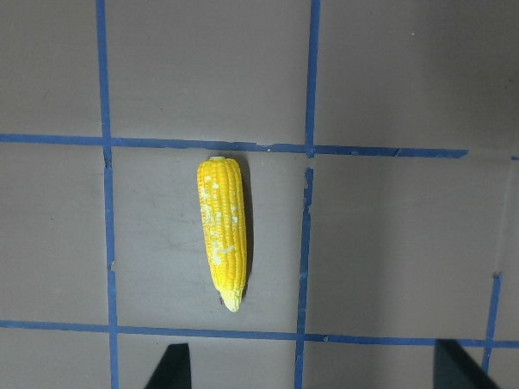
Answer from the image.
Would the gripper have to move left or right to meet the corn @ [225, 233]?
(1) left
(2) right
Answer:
(1)
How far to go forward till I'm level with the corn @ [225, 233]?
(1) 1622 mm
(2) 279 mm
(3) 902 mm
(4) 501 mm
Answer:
(2)
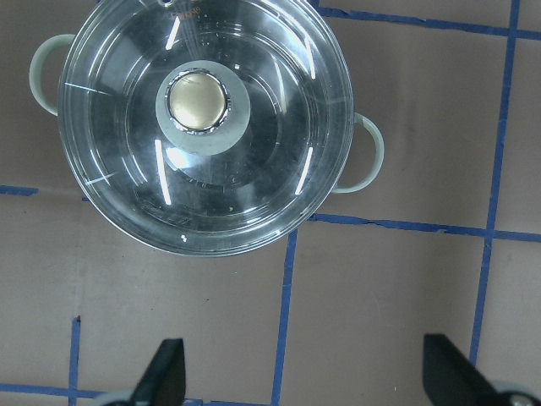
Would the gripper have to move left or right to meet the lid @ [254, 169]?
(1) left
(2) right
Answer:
(1)
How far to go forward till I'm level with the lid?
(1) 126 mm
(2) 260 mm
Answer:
(2)
